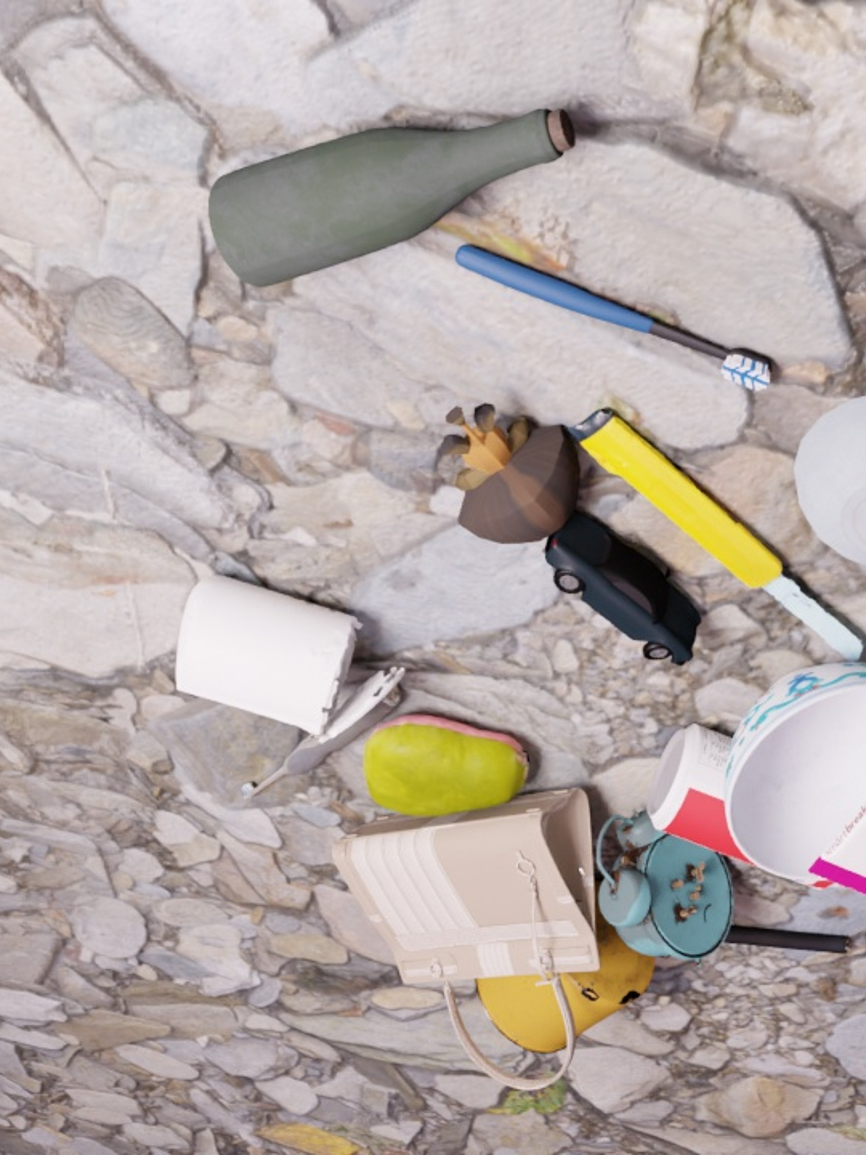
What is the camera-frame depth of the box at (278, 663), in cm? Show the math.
Edges: (178, 626), (347, 678)
Actual size across the view ≈ 10.8 cm
Size in pixels = √((347 − 178)² + (678 − 626)²) = 177 px
Focal length ≈ 1470 px
Depth = focal length × actual size ÷ size in pixels = 1470 × 10.8 ÷ 177 = 89.7 cm
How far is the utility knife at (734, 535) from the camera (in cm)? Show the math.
Edges: (585, 418), (860, 659)
Actual size across the view ≈ 20.3 cm
Size in pixels = √((860 − 585)² + (659 − 418)²) = 366 px
Depth = focal length × actual size ÷ size in pixels = 1470 × 20.3 ÷ 366 = 81.5 cm
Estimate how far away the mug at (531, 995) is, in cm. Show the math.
Edges: (497, 1029), (629, 946)
Actual size across the view ≈ 11.2 cm
Size in pixels = √((629 − 497)² + (1029 − 946)²) = 156 px
Depth = focal length × actual size ÷ size in pixels = 1470 × 11.2 ÷ 156 = 105.5 cm
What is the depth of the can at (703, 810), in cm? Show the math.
Edges: (646, 811), (827, 883)
Actual size across the view ≈ 12.4 cm
Size in pixels = √((827 − 646)² + (883 − 811)²) = 195 px
Depth = focal length × actual size ÷ size in pixels = 1470 × 12.4 ÷ 195 = 93.5 cm
